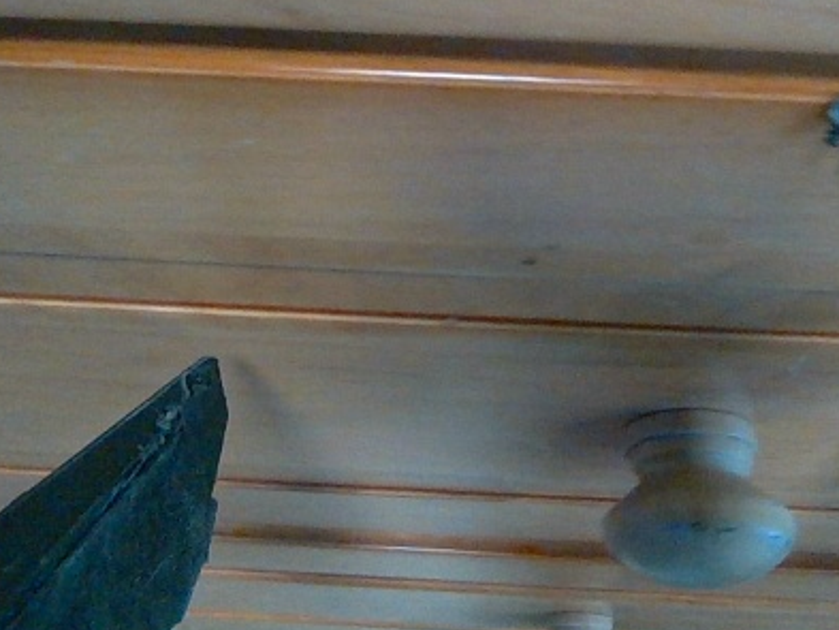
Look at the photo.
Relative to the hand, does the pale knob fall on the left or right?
The answer is right.
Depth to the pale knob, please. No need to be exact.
The pale knob sits about 4 inches away.
